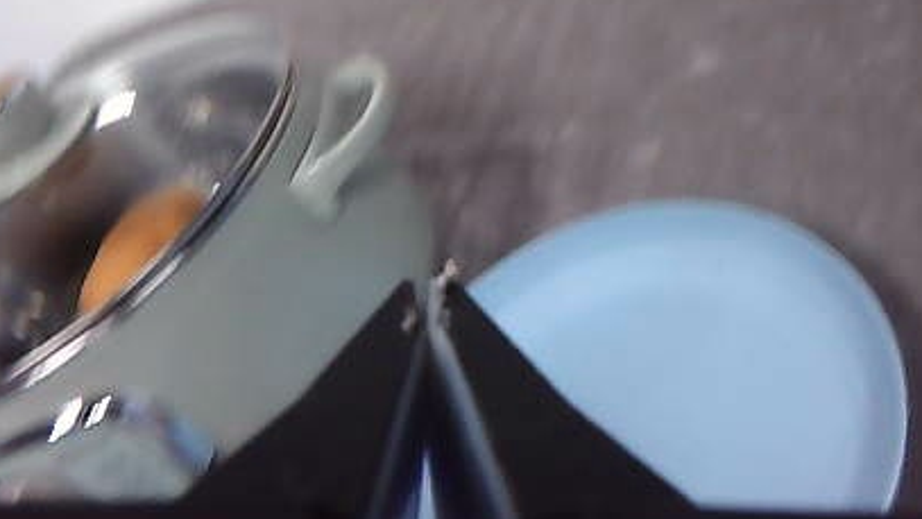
Q1. Side offset from my fingertips to the plate seen at (x=705, y=363)?
A: 10.2 cm to the left
B: 10.2 cm to the right
A1. B

Q2. In the direction the gripper is pointing, how far off is the plate seen at (x=705, y=363)?
A: 12.2 cm
B: 19.9 cm
C: 32.6 cm
A2. B

